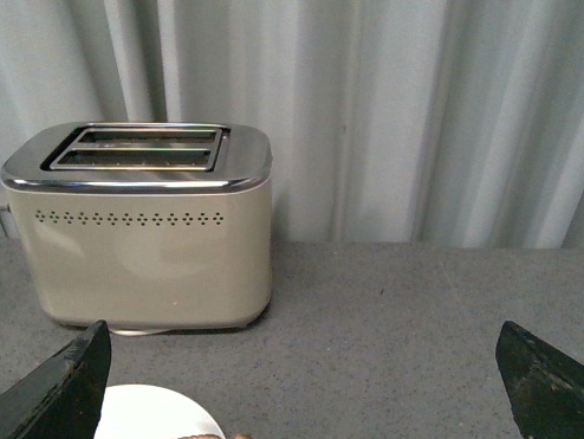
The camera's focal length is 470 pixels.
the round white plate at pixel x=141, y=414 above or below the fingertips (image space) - below
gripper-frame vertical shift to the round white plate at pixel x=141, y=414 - down 275 mm
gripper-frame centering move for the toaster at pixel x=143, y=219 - left 108 mm, down 131 mm
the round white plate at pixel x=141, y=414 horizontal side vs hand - left
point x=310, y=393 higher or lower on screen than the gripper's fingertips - lower
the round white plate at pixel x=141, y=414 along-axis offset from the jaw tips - 195 mm
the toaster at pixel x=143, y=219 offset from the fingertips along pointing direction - 286 mm
